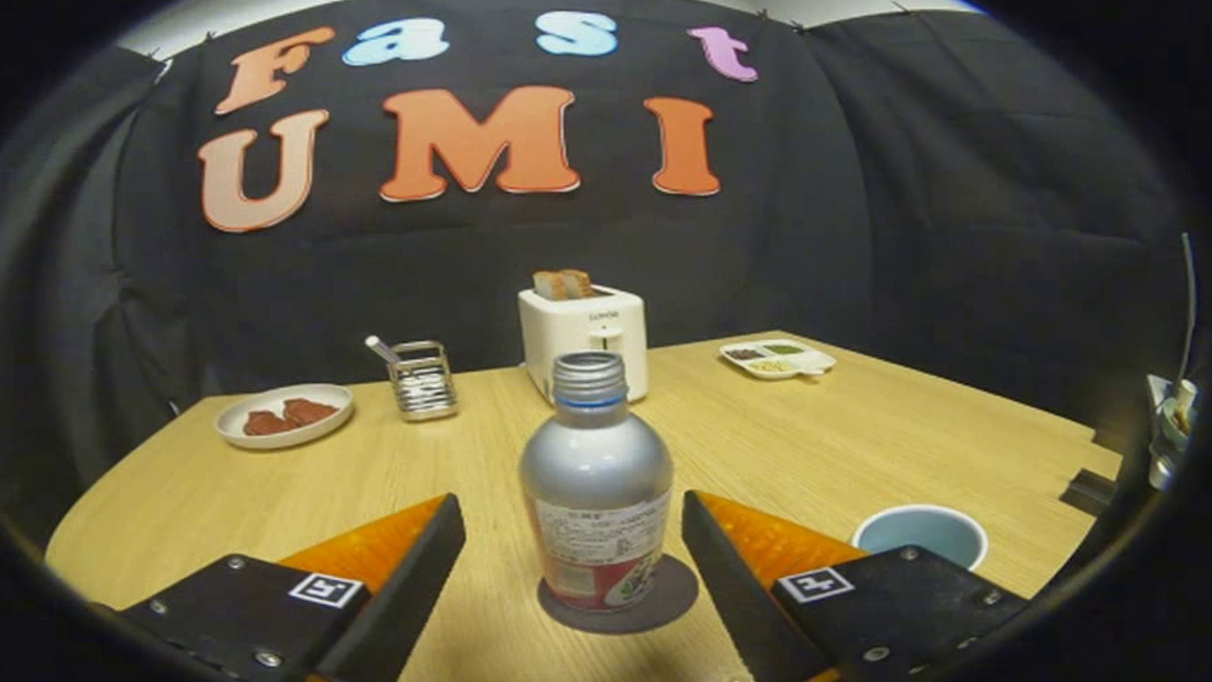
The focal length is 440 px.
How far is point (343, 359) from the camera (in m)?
0.66
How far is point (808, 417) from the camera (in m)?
0.39
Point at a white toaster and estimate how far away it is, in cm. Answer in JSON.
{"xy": [585, 339], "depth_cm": 46.5}
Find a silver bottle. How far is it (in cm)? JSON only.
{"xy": [597, 479], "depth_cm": 15.2}
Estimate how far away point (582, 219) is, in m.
0.67
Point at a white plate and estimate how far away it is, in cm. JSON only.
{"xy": [283, 414], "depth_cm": 47.3}
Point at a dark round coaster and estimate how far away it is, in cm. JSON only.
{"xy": [668, 601], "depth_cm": 18.7}
